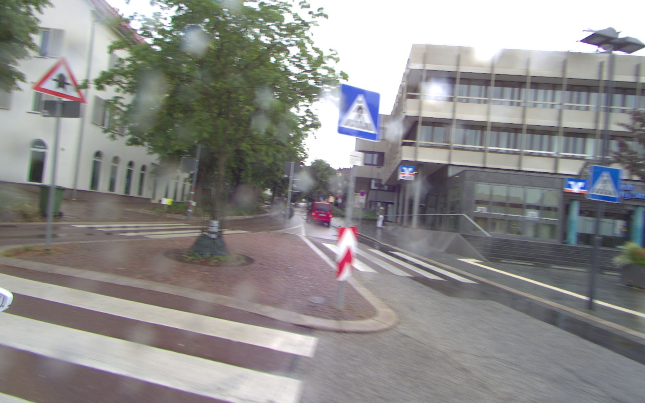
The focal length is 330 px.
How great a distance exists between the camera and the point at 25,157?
60.5ft

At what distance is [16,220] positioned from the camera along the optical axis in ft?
32.2

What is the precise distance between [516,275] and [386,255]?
15.0ft

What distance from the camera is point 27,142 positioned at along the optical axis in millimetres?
18475

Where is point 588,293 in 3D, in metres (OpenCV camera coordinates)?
(7.26, 2.19, 9.11)

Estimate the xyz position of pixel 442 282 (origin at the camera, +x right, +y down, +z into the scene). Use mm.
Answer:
(3155, 1853, 8832)

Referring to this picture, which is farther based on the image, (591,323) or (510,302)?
(510,302)

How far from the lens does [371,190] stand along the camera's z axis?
1820 inches

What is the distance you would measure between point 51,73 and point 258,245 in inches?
260

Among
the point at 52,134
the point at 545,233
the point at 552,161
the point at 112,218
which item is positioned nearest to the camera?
the point at 112,218

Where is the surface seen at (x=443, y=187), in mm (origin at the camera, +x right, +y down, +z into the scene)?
(9333, -1736, 25780)

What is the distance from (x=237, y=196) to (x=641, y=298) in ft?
89.0

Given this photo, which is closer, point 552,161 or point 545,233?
point 545,233

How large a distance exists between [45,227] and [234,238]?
5506 mm

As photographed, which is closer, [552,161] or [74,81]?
[74,81]

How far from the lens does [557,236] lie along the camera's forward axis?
20.2 meters

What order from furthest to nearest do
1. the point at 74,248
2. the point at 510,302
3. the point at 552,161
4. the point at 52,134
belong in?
the point at 552,161 → the point at 52,134 → the point at 510,302 → the point at 74,248

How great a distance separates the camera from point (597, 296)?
8.79 meters

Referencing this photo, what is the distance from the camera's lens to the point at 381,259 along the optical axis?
1196 cm

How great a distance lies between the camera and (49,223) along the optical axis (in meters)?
10.7

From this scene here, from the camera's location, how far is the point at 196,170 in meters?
17.5

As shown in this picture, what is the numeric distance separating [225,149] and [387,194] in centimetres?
3998

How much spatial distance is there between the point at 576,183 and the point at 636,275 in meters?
11.3
